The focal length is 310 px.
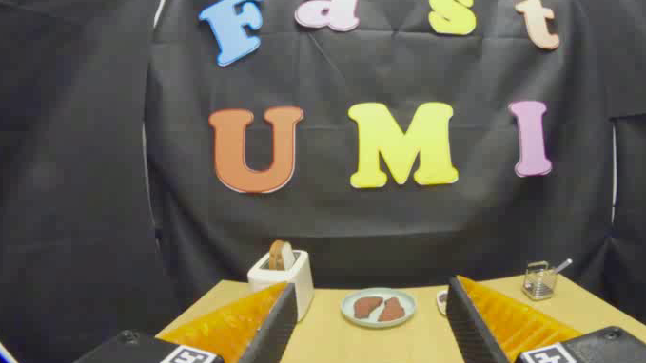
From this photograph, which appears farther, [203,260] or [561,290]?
[203,260]

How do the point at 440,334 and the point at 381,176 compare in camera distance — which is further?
the point at 381,176

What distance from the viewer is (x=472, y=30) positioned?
0.915 metres

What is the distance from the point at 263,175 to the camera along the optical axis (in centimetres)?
99.6

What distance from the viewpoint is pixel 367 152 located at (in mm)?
960

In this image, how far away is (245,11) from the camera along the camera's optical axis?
98.8 centimetres

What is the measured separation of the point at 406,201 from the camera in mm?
946

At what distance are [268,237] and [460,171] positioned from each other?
0.665 m

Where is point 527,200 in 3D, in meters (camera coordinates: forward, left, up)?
(0.905, -0.695, -0.083)

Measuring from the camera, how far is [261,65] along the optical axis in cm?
99.2

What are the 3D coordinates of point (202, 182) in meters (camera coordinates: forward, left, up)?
(1.016, 0.416, -0.010)

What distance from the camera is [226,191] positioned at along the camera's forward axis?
1012mm

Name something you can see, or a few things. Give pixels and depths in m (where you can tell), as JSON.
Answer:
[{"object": "wooden table", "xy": [417, 353], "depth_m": 0.535}, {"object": "white toaster", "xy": [293, 274], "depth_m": 0.723}, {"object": "small glass holder", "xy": [538, 278]}, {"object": "plate", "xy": [378, 307], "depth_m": 0.763}]

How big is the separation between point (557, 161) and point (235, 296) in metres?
1.222

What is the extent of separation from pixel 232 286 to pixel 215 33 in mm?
1033

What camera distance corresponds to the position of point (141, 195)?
0.970 meters

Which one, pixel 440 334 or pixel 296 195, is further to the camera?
pixel 296 195

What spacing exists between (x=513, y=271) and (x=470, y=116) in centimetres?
65.2
